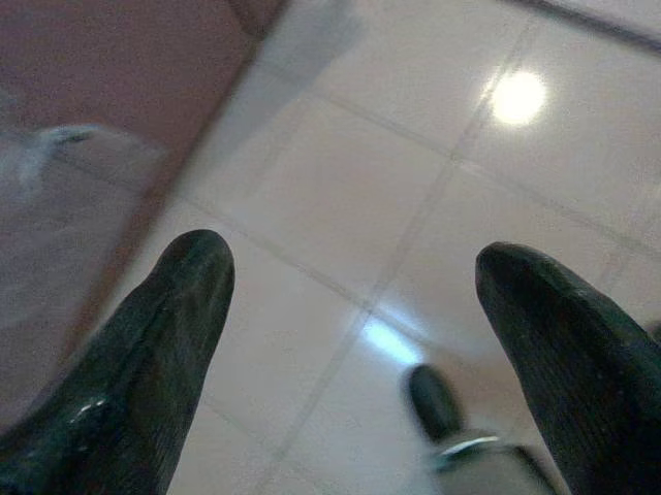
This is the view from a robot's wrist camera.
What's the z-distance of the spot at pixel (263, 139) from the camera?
80.4 centimetres

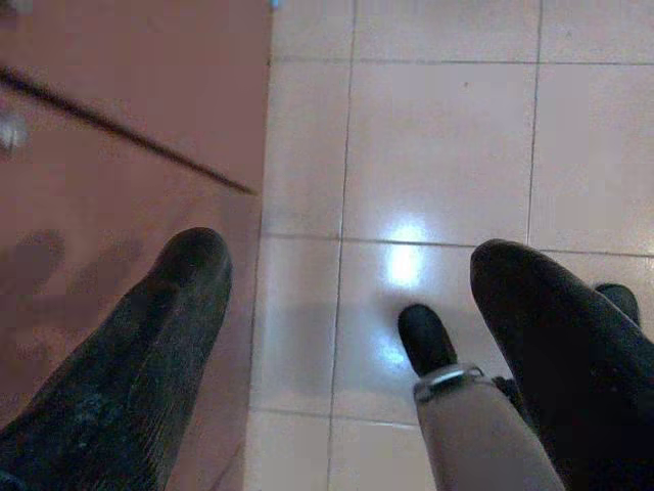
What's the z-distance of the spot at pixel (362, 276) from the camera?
66.3 centimetres

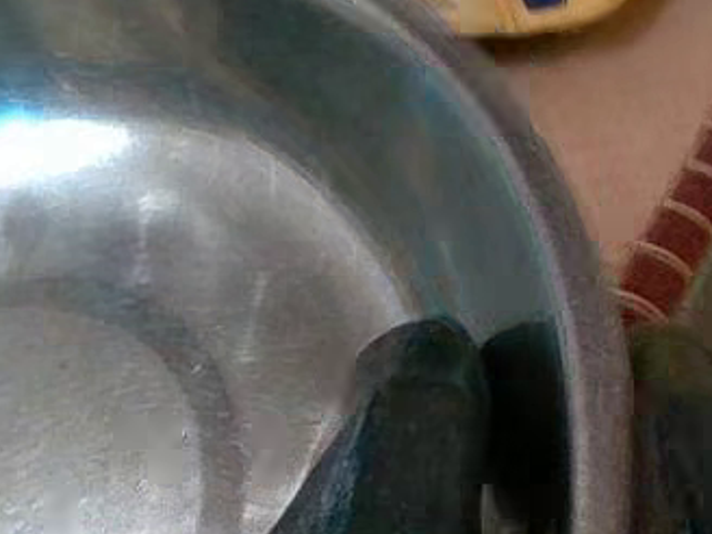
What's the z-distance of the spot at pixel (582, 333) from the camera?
7.8 centimetres

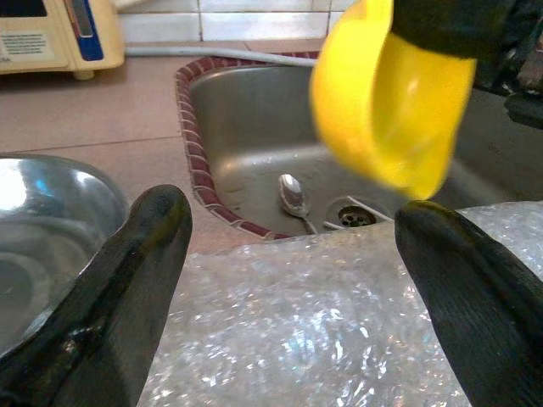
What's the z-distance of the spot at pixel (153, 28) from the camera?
44.7 centimetres

